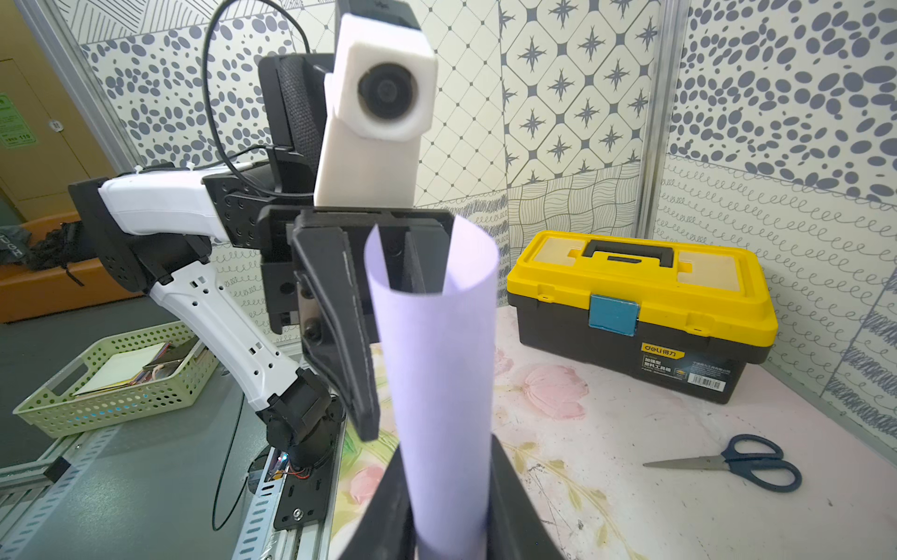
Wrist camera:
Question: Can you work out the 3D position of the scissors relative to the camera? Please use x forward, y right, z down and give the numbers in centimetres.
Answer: 40.2, 38.3, 22.8

